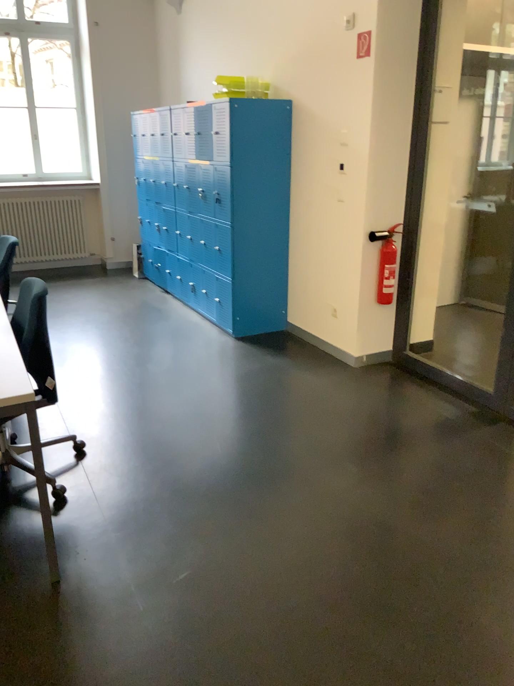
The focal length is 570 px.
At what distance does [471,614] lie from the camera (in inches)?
73.1

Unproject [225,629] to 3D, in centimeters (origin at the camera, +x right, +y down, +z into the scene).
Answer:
(-10, 93, 179)

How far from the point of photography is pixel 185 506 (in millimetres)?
2402

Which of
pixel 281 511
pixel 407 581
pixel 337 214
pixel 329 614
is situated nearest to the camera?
pixel 329 614

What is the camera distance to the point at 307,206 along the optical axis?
4.13 metres

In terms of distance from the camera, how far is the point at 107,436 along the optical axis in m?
2.95

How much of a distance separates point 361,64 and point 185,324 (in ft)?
7.89

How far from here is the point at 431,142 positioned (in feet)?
12.3

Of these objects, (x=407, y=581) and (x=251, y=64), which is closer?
(x=407, y=581)

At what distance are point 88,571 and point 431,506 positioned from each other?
1.39 meters

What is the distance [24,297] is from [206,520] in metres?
1.28

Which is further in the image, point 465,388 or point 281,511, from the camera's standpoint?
point 465,388

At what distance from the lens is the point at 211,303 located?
15.4 ft

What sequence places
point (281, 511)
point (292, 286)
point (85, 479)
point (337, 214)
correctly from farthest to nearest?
point (292, 286) > point (337, 214) > point (85, 479) > point (281, 511)

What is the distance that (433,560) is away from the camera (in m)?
2.10

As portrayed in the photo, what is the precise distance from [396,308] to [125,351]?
6.42 ft

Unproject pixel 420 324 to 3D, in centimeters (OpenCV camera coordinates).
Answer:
(121, -8, 418)

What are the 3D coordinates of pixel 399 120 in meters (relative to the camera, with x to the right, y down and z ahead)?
(0.89, -1.33, 3.54)

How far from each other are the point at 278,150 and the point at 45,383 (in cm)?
278

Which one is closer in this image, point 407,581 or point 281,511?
point 407,581

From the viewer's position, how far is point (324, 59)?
365 centimetres

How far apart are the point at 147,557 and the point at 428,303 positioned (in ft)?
9.34

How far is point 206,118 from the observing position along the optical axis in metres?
4.34
